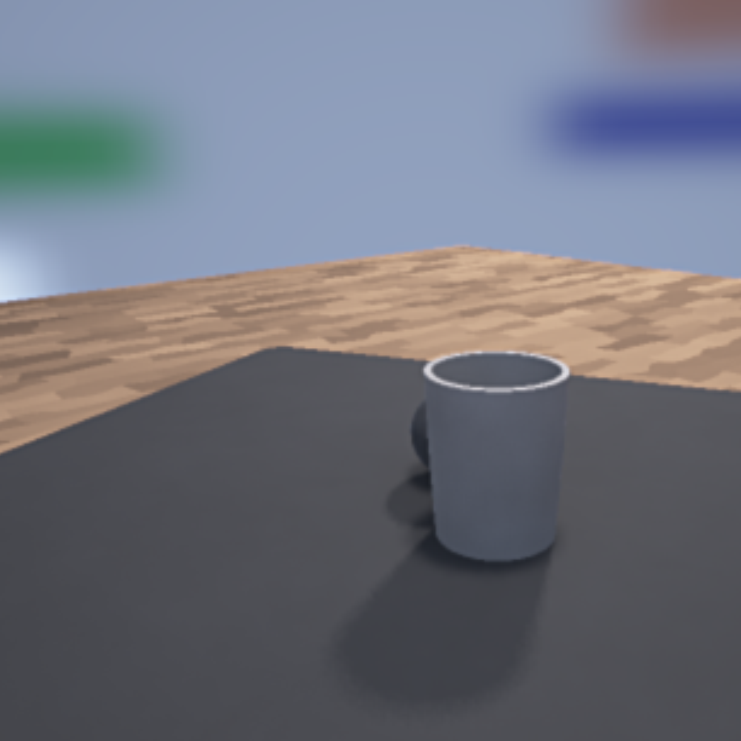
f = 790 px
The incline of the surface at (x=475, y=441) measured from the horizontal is 87 degrees.
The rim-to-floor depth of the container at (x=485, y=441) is 5 cm.
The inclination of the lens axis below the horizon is 16 degrees.
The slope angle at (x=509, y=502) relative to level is 86 degrees.
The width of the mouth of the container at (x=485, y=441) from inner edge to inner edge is 5 cm.
